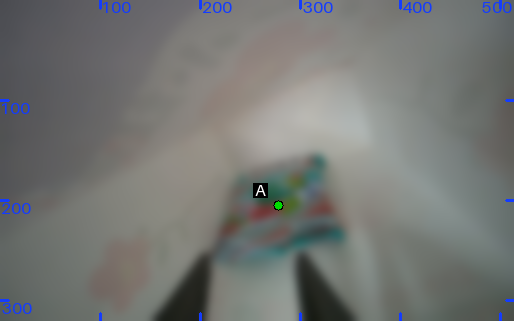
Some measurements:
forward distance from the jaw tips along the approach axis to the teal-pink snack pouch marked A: 10.2 centimeters
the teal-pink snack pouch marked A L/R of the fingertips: Right
